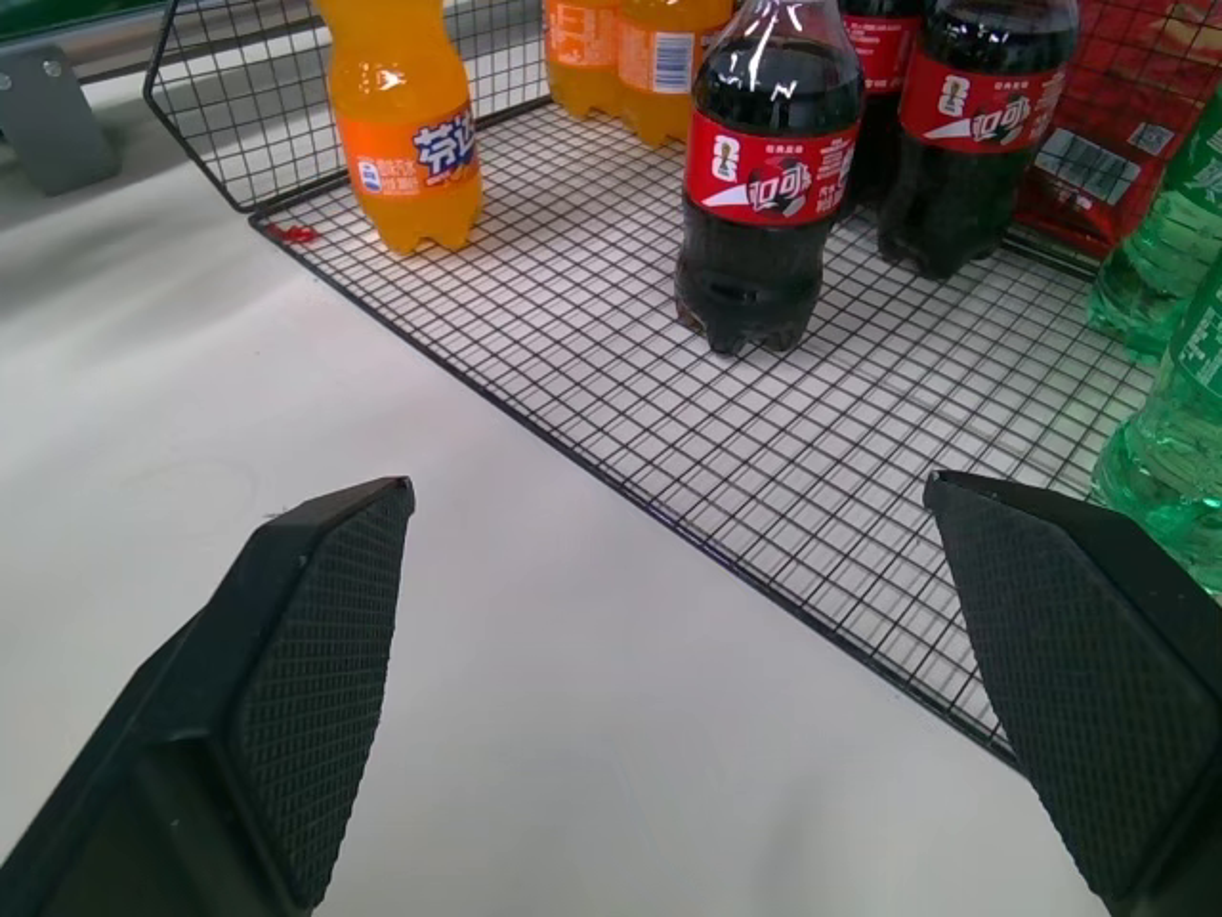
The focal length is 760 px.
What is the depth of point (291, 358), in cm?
31.3
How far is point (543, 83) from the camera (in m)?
0.514
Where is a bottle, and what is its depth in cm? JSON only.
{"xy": [778, 94], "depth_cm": 24.8}
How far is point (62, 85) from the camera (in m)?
0.383
